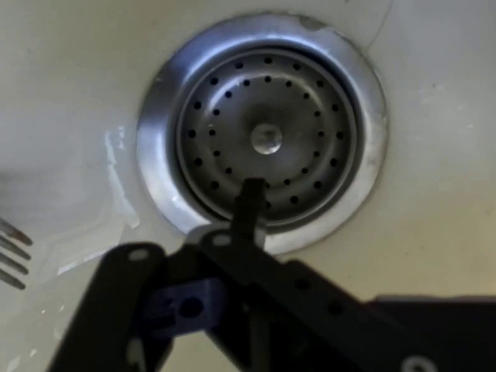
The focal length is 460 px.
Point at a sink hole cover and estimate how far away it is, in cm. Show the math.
Position in the image: (263, 109)
Edges: (144, 102), (383, 156)
Apparent size = √((383 − 144)² + (156 − 102)²) = 245 px
Physical size ≈ 10.9 cm
Distance from the camera = focal length × physical size / apparent size = 460 × 10.9 / 245 = 20.5 cm
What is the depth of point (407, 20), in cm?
19.9
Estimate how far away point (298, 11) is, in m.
0.187
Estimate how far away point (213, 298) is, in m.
0.115
